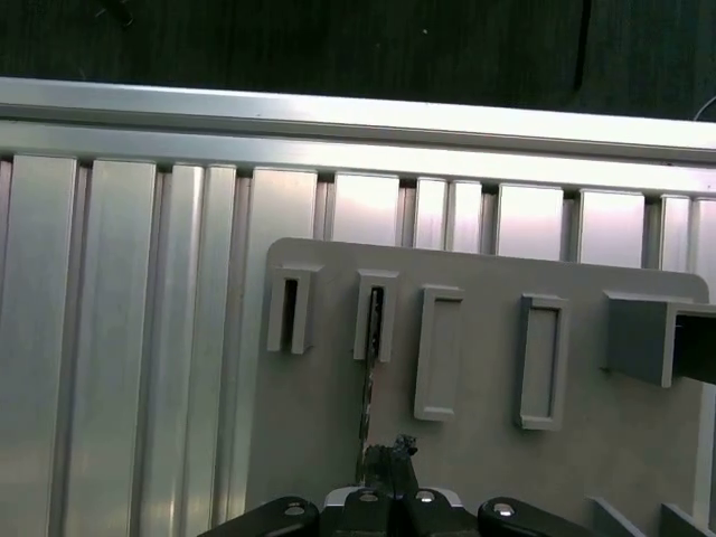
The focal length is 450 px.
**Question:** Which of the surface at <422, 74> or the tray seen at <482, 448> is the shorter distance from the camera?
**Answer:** tray seen at <482, 448>

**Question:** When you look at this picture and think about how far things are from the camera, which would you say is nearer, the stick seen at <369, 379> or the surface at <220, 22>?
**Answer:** stick seen at <369, 379>

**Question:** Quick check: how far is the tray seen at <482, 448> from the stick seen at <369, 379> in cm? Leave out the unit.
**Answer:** 6.5

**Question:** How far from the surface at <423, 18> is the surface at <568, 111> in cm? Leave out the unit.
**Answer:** 40.7

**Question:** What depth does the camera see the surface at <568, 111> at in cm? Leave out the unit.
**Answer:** 103.2

